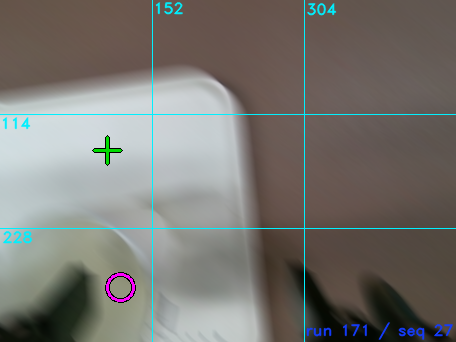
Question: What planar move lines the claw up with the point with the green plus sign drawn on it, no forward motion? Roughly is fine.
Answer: Jog 6 cm to the left and 5 cm up.

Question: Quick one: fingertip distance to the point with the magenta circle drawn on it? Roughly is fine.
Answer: 8 cm in a straight line.

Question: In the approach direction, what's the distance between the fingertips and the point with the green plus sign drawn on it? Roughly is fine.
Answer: Estimated 7 cm.

